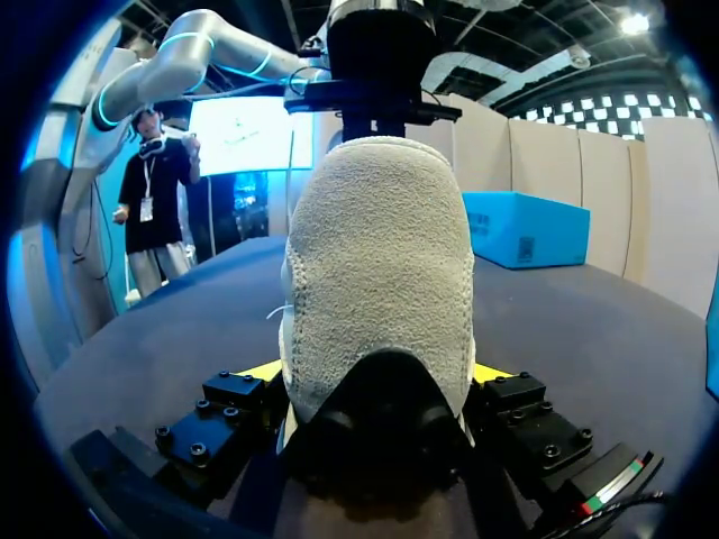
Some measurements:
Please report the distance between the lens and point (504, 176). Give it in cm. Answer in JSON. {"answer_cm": 186.8}
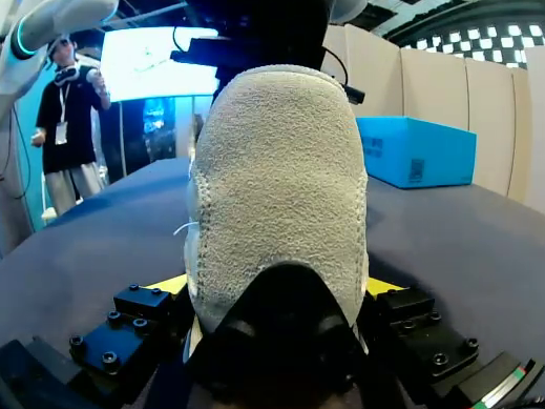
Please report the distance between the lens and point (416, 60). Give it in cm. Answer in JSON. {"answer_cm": 155.9}
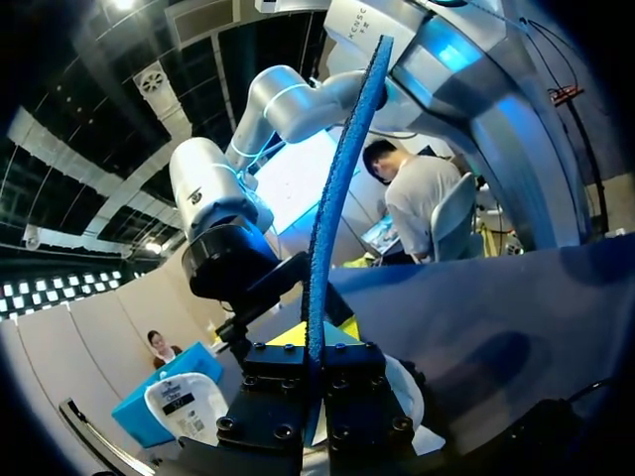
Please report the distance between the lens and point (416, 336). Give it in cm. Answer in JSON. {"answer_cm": 24.2}
